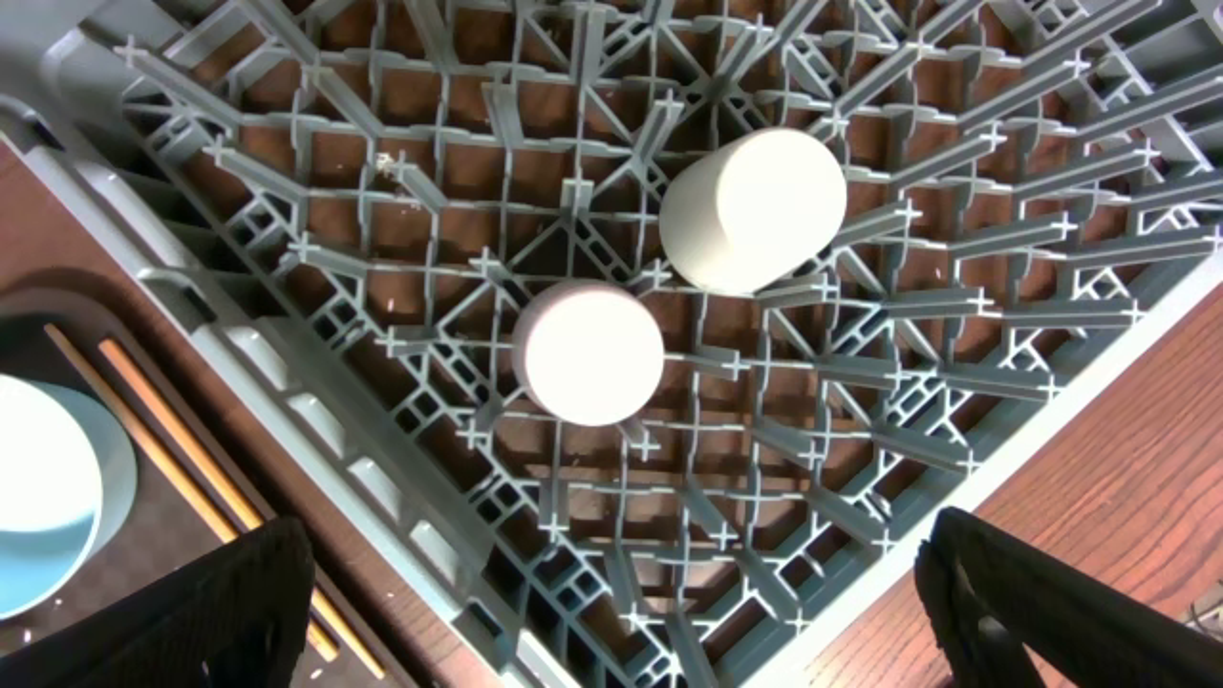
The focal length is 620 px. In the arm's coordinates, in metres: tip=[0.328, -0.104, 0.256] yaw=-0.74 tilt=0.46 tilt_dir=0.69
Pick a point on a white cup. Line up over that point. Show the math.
White cup: pixel (753, 203)
Where the gripper would land: (575, 416)
Gap right in the image ≈ 0.072 m
Gap up in the image ≈ 0.097 m
Image right, in the arm's axes = (cos(yaw), sin(yaw)) = (cos(-0.74), sin(-0.74)) = (0.738, -0.674)
Image up, in the arm's axes = (-sin(yaw), cos(yaw)) = (0.674, 0.738)
Move = gap right × image right + gap up × image up = 0.072 × (0.738, -0.674) + 0.097 × (0.674, 0.738) = (0.119, 0.023) m
Goal = tip + move = (0.328, -0.104) + (0.119, 0.023) = (0.447, -0.081) m
Distance to move = √(0.119² + 0.023²) = 0.121 m
Lined up to begin with (within 0.02 m)? 0.121 ≥ 0.02, so no
